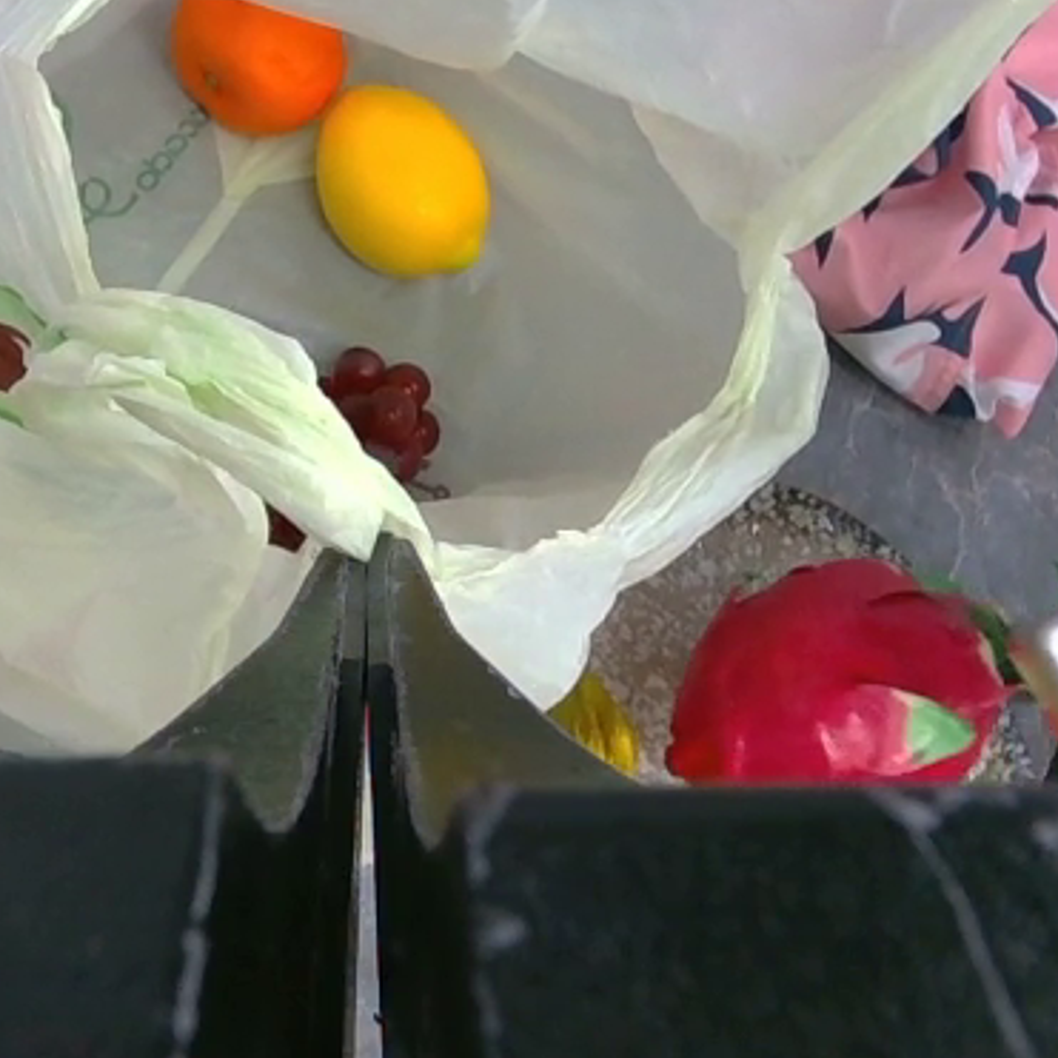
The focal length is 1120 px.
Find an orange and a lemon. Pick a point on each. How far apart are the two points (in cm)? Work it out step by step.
Orange: pixel (260, 67), depth ≈ 44.6 cm
Lemon: pixel (400, 178), depth ≈ 45.4 cm
Difference in the image plane ≈ 7.0 cm
Depth difference = 45.4 - 44.6 = 0.8 cm
Total distance = √(difference in the image plane² + depth difference²) = √(7.0² + 0.8²) = 7.0 cm
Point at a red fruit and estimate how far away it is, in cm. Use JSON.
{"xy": [406, 377], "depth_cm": 43.7}
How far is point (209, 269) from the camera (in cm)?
46.7
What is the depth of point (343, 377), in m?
0.436
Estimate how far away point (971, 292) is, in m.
0.551
